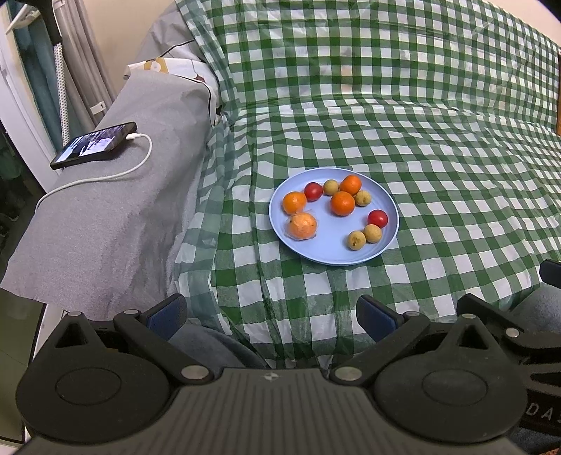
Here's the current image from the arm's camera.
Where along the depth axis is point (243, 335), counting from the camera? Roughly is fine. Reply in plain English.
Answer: In camera coordinates, point (243, 335) has a depth of 30 cm.
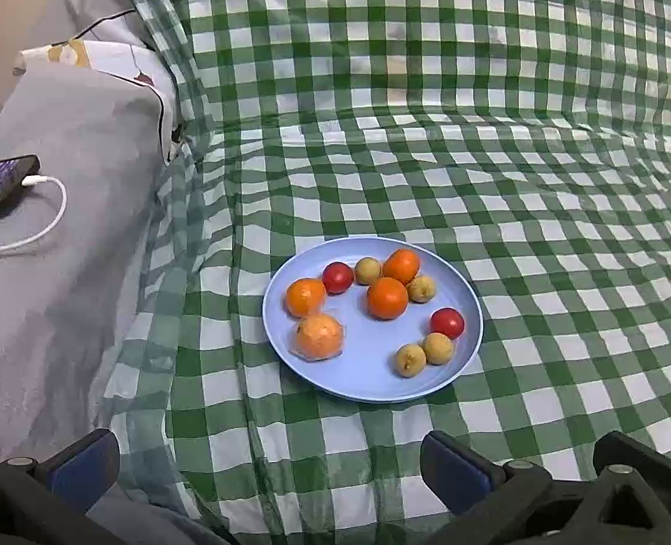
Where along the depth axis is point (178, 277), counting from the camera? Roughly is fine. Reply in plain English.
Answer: In camera coordinates, point (178, 277) has a depth of 42 cm.
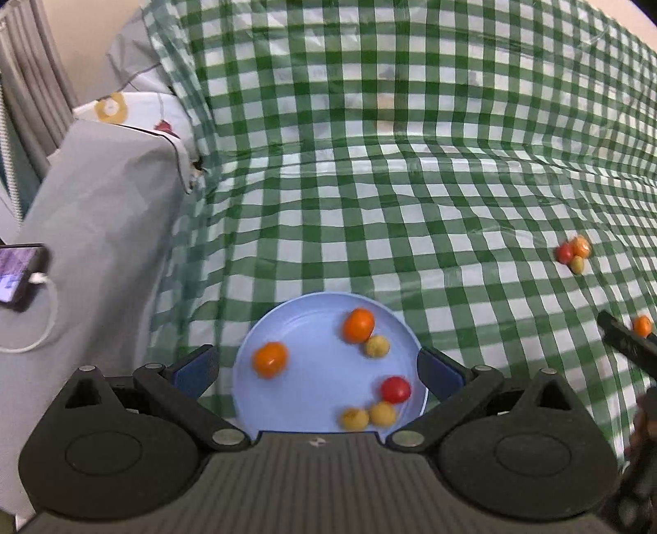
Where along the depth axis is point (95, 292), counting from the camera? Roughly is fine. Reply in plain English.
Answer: In camera coordinates, point (95, 292) has a depth of 26 cm.
